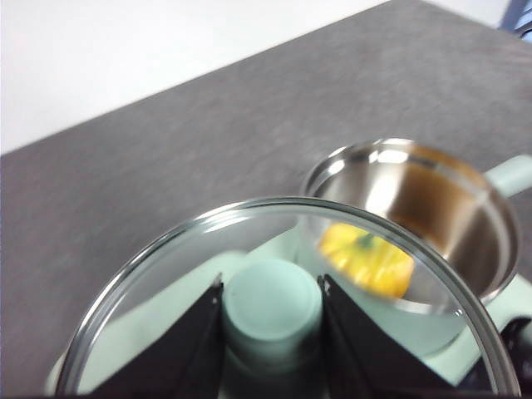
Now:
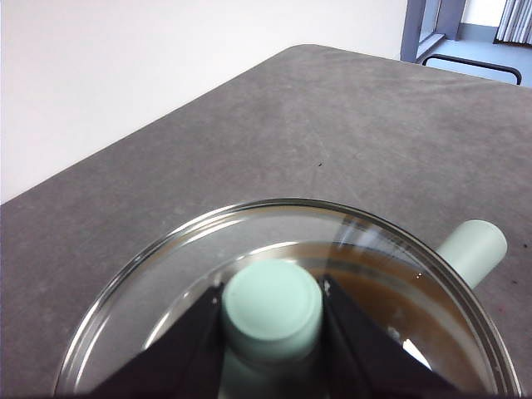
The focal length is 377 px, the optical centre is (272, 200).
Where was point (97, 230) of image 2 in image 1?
[228, 125]
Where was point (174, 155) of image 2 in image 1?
[286, 80]
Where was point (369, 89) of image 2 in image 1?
[463, 51]
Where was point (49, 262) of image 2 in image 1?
[195, 140]
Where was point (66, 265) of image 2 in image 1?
[207, 144]
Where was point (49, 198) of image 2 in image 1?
[191, 95]
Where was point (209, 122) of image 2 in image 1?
[315, 57]
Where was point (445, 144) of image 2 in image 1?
[519, 111]
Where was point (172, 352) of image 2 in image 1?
on the gripper
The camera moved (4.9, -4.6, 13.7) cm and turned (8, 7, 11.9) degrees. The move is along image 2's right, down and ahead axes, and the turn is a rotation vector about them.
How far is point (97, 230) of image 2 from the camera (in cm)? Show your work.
Same point in image 1: (228, 125)
Lens distortion: small
With the camera's turn undone = (228, 125) rotated by (-8, -7, -11.9) degrees = (172, 193)
Disparity in x = 172 - 97 = 75 px
Pixels from centre = 172 - 272 = -100 px
Depth = (focal length × move right - pixels from centre × move ahead) / disparity = (377 × 4.9 - (-100) × 13.7) / 75 = (1847.3 - (-1370)) / 75 = 3217.3 / 75 = 42.9 cm
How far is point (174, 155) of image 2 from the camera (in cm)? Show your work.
Same point in image 1: (286, 80)
Lens distortion: small
With the camera's turn undone = (286, 80) rotated by (-8, -7, -11.9) degrees = (221, 139)
Disparity in x = 221 - 174 = 47 px
Pixels from centre = 221 - 272 = -51 px
Depth = (focal length × move right - pixels from centre × move ahead) / disparity = (377 × 4.9 - (-51) × 13.7) / 47 = (1847.3 - (-698.7)) / 47 = 2546 / 47 = 54.2 cm
